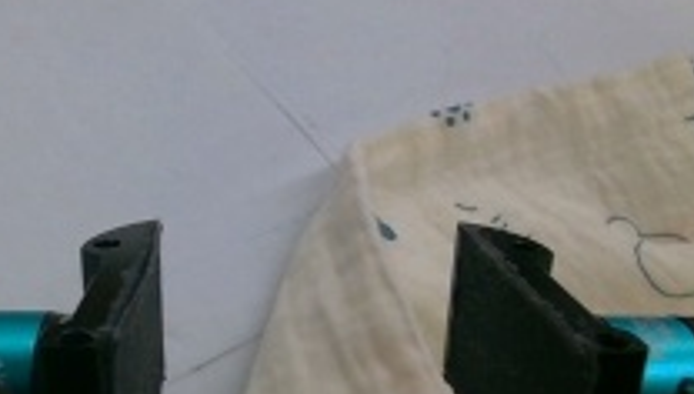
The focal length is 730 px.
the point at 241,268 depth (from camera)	18 cm
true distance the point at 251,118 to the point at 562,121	10 cm
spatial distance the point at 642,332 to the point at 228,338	11 cm
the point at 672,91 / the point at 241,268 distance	17 cm
